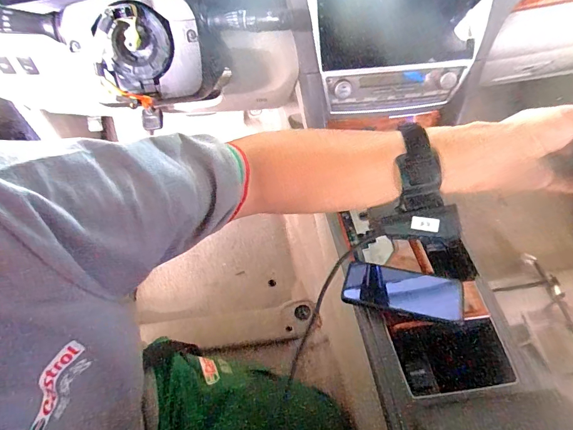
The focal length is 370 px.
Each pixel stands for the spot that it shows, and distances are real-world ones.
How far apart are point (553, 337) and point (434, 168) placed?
2.524 ft

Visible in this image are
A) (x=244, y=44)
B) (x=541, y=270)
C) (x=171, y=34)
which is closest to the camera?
(x=171, y=34)

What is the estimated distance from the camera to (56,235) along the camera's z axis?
0.21m

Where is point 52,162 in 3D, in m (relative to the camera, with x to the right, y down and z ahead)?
(-0.139, -0.031, 0.220)

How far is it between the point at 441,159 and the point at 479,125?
0.145 feet

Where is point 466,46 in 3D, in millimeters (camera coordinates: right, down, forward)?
(274, -256, 560)

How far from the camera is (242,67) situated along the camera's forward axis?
57.1 cm

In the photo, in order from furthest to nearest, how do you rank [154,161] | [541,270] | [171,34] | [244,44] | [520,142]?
[541,270] → [244,44] → [171,34] → [520,142] → [154,161]

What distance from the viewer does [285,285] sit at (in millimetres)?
879

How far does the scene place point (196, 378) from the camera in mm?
560

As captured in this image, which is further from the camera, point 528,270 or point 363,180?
point 528,270

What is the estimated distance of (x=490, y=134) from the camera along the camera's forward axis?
1.081ft

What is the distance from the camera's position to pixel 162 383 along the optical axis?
1.784 feet

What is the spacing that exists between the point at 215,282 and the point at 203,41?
1.868 ft

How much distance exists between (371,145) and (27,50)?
52.6 cm

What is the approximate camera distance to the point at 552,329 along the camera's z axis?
2.786 ft

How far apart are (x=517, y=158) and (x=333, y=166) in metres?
0.16

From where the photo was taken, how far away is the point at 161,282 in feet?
2.96

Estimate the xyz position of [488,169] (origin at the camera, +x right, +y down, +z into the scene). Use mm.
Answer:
(183, -42, 336)

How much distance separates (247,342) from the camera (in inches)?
31.41

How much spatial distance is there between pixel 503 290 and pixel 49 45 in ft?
3.26

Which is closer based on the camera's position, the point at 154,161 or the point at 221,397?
the point at 154,161
